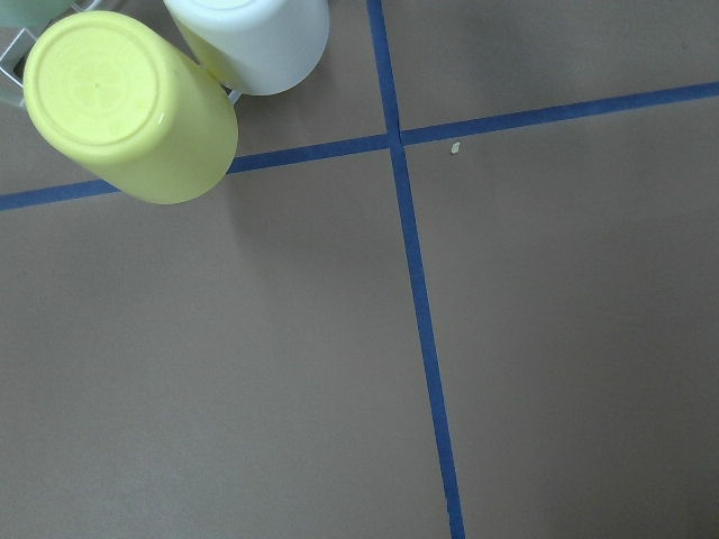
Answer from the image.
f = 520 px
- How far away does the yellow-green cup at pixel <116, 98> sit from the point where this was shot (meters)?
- I'd say 0.193 meters.
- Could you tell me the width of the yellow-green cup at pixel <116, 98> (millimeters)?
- 58 millimeters
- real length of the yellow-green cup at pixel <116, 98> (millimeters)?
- Maybe 98 millimeters.
